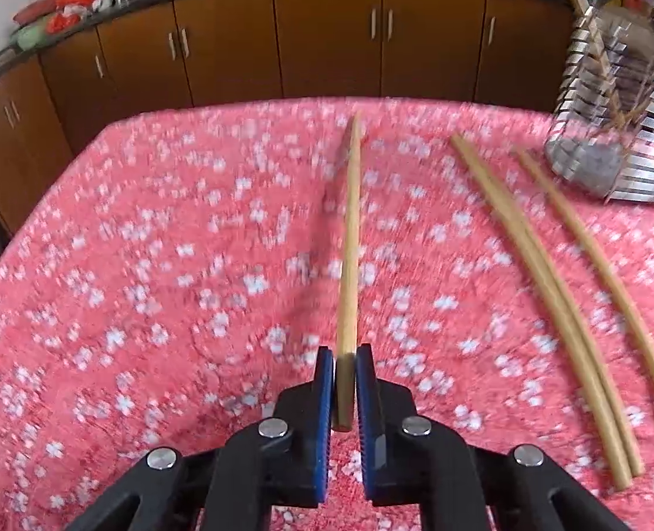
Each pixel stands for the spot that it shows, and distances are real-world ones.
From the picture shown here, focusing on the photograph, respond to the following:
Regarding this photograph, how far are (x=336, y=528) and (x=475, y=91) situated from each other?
4.702 ft

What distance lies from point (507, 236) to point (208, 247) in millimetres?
166

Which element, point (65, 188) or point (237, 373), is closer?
point (237, 373)

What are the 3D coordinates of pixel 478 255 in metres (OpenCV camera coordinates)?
(0.079, -0.005, 0.178)

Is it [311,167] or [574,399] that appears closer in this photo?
[574,399]

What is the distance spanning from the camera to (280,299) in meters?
0.165

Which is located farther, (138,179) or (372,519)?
(138,179)

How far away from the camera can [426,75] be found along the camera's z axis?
1.159 m

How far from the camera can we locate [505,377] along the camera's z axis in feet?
0.430

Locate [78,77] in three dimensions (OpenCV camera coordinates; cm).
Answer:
(-107.9, -79.8, 112.2)

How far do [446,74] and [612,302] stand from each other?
4.147 feet

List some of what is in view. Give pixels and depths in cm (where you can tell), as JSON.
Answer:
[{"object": "pink cloth", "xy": [142, 296], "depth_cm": 17.0}, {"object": "wooden chopstick", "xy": [352, 237]}, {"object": "slatted metal utensil holder", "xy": [623, 120], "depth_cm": 16.9}]

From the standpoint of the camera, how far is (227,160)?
251 millimetres

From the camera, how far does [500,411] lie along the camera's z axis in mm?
121

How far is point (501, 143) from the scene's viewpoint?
0.842ft

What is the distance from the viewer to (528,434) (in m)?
0.113

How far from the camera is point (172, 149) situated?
0.270m

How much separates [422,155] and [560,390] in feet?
0.599
